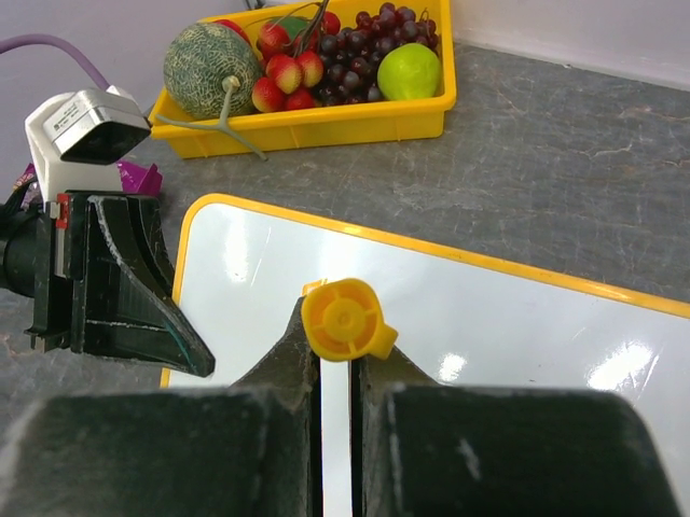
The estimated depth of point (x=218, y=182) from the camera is 52.5cm.
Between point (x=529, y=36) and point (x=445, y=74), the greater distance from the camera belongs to point (x=529, y=36).
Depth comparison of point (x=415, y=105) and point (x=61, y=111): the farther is point (x=415, y=105).
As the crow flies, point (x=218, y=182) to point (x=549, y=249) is 38.3cm.
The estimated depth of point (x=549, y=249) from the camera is 39.3cm.
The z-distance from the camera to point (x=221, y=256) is 25.2cm.
